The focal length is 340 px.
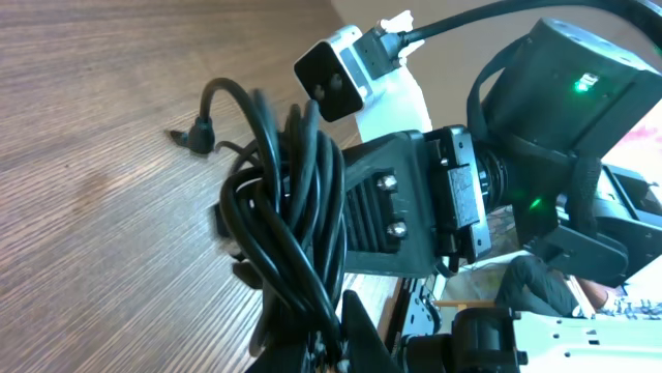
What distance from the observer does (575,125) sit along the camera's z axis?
0.17 metres

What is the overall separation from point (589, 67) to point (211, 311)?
0.32 m

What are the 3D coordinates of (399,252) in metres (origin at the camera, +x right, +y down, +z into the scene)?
(0.030, 0.028, 0.146)

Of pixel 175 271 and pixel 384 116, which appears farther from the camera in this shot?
pixel 175 271

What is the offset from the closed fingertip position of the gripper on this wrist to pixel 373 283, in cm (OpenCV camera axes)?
(6.2, 10.6, 39.3)

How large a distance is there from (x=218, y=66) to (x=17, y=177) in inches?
9.73

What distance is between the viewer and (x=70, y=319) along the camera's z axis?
0.22m

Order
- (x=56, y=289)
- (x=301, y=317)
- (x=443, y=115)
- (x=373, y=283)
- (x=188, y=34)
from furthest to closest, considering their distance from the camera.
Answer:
(x=443, y=115), (x=373, y=283), (x=188, y=34), (x=56, y=289), (x=301, y=317)

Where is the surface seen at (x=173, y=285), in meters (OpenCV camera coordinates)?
(-0.134, 0.082, 0.281)

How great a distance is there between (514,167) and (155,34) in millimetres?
376

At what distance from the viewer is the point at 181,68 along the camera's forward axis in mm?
371

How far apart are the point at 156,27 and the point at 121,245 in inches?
9.69

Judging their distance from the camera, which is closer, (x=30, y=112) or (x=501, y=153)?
(x=501, y=153)

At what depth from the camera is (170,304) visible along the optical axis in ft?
0.90

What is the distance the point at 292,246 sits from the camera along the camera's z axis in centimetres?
7.5

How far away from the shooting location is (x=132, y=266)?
26.4 cm

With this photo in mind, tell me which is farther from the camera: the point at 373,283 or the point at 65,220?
the point at 373,283

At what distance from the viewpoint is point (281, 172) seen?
8.1 centimetres

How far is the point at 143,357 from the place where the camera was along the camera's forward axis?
247 millimetres

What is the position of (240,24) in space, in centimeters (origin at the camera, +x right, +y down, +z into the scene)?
(-13.1, -23.4, 47.9)

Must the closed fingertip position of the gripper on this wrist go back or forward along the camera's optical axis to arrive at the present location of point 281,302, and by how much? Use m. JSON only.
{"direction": "back", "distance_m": 0.020}

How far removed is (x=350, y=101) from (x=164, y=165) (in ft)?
0.71

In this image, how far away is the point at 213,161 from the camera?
14.14 inches

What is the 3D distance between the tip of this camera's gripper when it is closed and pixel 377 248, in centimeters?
5.5

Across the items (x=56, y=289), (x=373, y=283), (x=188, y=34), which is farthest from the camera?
(x=373, y=283)

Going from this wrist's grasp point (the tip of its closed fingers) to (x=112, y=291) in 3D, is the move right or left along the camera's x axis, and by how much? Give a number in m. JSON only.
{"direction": "left", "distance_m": 0.163}

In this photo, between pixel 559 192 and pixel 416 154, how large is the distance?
0.09 meters
